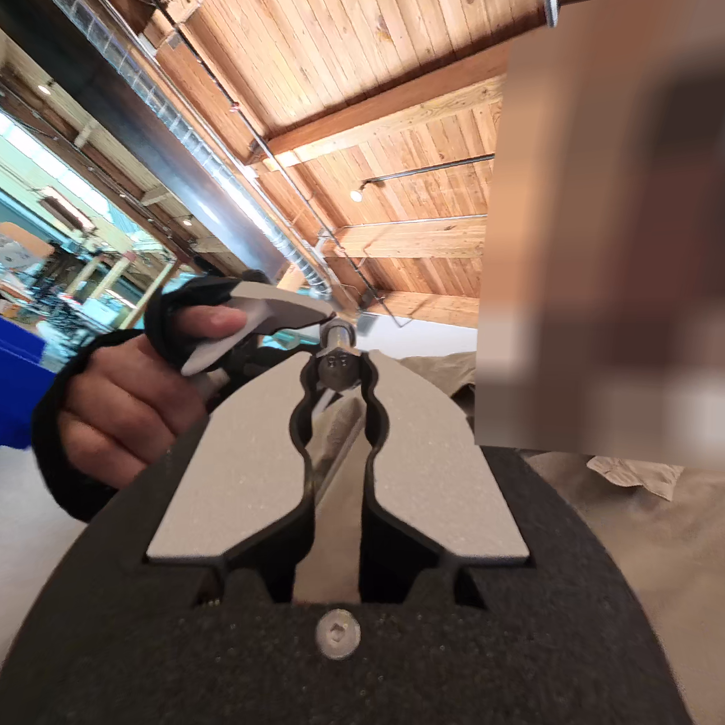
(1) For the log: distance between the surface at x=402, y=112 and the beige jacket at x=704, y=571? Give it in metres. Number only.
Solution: 2.96
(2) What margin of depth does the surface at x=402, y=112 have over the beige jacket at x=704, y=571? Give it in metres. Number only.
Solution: 2.32
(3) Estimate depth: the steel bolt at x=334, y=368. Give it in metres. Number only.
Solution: 0.13
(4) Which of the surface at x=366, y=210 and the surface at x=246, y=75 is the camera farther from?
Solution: surface at x=366, y=210
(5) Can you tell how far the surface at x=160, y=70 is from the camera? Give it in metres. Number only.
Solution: 3.13
